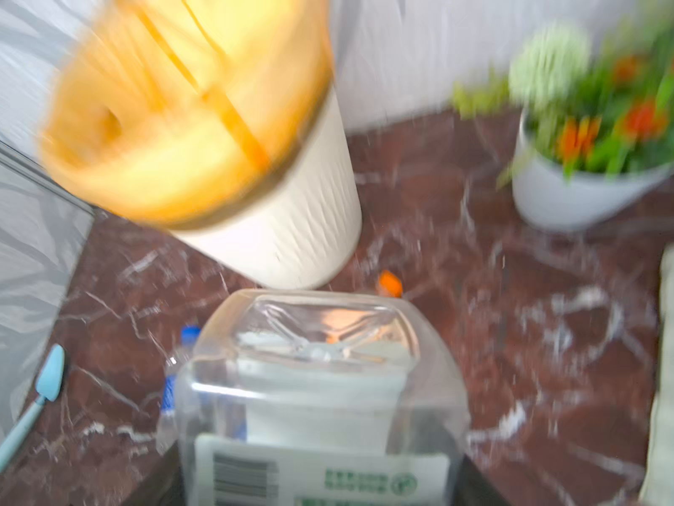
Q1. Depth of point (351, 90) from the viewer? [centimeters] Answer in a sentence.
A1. In camera coordinates, point (351, 90) has a depth of 51.5 centimeters.

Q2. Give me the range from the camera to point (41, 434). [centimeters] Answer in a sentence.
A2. Point (41, 434) appears at a camera distance of 45.6 centimeters.

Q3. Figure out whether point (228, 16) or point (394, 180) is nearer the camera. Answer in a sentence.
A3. When point (394, 180) and point (228, 16) are compared by distance to the camera, the closer is point (228, 16).

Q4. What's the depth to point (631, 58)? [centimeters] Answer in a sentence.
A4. Point (631, 58) appears at a camera distance of 26.8 centimeters.

